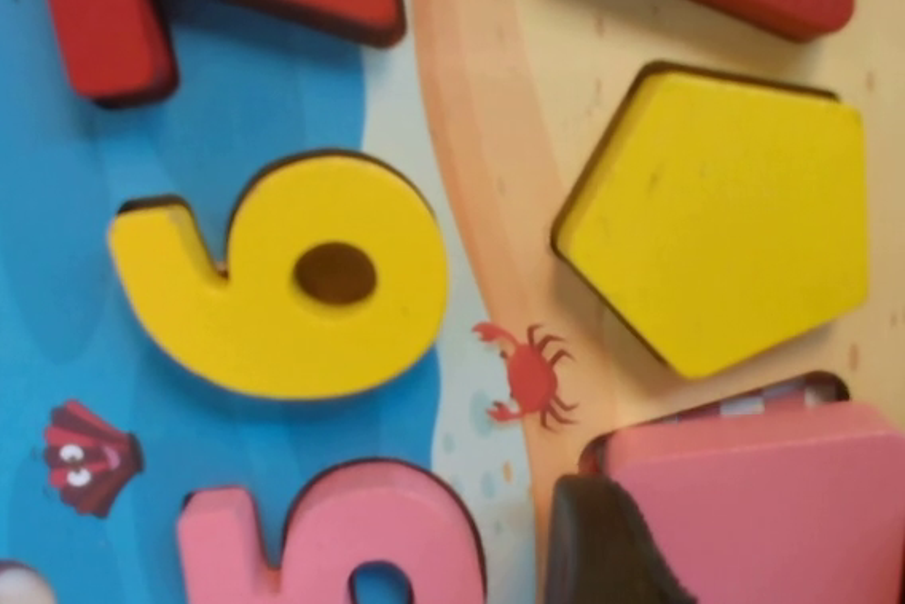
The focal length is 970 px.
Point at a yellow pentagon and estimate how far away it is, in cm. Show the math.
Pixel: (714, 235)
Edges: (597, 146), (864, 295)
Size in the image = √((864 − 597)² + (295 − 146)²) = 306 px
Actual size ≈ 3.5 cm
Distance from the camera = focal length × actual size ÷ size in the image = 970 × 3.5 ÷ 306 = 11.1 cm
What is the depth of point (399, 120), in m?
0.115
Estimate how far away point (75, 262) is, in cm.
12.0
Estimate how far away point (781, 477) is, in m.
0.115
